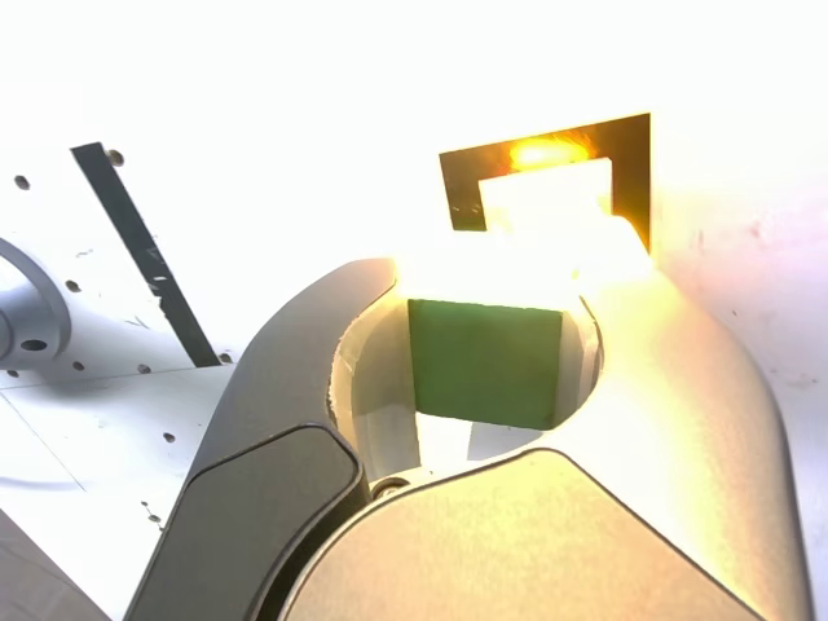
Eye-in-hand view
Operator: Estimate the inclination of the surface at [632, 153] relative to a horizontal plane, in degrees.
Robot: 0 degrees
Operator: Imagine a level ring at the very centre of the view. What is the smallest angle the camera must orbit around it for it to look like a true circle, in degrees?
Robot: 33 degrees
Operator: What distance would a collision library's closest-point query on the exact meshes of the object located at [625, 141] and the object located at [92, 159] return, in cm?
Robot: 17.3 cm
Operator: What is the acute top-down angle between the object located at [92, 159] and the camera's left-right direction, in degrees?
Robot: 75 degrees
